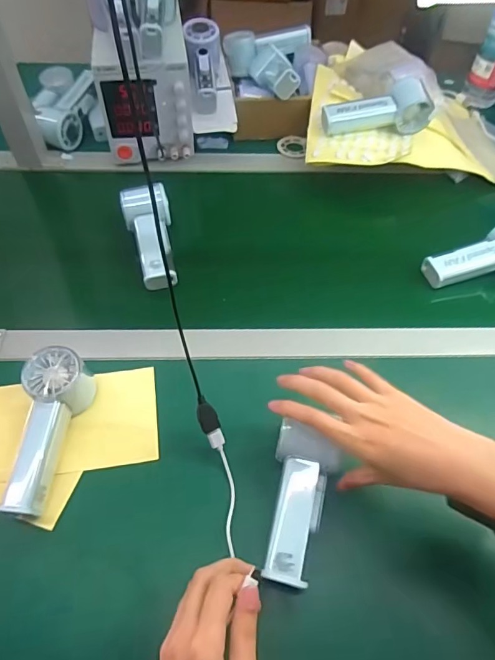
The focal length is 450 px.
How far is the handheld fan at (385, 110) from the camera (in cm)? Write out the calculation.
Edge pixels: (326, 134), (430, 97)
Actual span ≈ 16.4 cm
Span in pixels = √((430 − 326)² + (134 − 97)²) = 110 px
Depth = focal length × actual span ÷ span in pixels = 450 × 16.4 ÷ 110 = 67.1 cm
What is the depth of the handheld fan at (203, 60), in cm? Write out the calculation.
Edge pixels: (199, 17), (213, 113)
Actual span ≈ 15.2 cm
Span in pixels = √((213 − 199)² + (113 − 17)²) = 97 px
Depth = focal length × actual span ÷ span in pixels = 450 × 15.2 ÷ 97 = 70.5 cm
